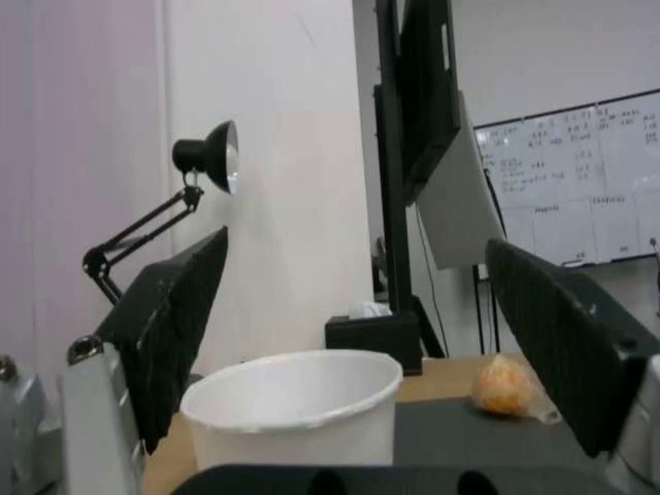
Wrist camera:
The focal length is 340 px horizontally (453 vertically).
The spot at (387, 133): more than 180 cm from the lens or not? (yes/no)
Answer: No.
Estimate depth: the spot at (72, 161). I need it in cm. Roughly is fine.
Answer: 93 cm.
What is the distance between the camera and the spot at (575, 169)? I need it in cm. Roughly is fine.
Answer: 263 cm.
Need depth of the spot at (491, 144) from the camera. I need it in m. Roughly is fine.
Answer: 2.74 m.
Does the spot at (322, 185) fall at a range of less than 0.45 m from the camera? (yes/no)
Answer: No.
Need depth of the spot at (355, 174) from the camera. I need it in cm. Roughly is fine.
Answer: 85 cm.
